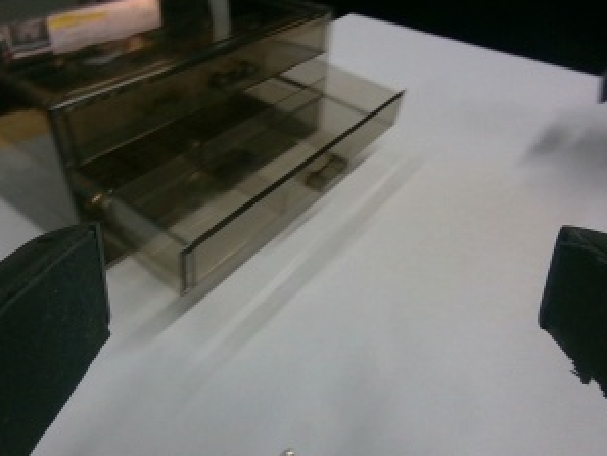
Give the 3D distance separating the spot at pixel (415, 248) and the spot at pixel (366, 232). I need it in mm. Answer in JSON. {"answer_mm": 33}
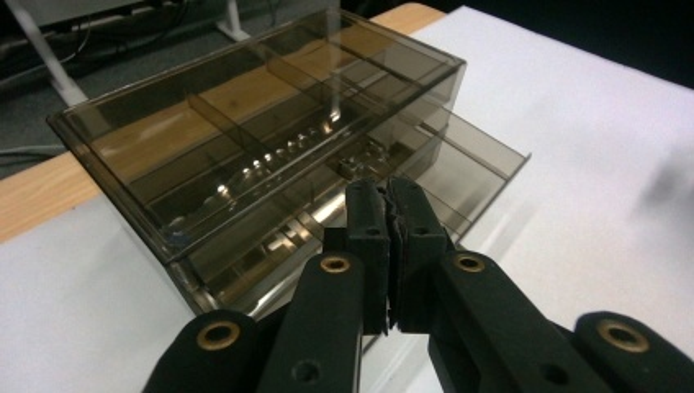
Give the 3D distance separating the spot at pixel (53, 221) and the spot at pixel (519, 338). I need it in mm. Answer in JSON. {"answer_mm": 327}
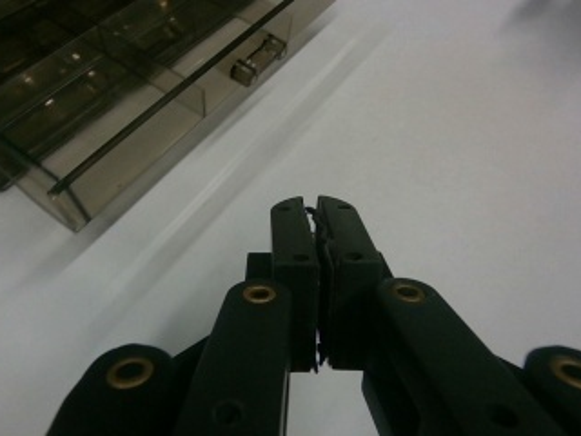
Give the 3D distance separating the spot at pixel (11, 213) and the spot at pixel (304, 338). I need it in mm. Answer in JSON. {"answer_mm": 178}
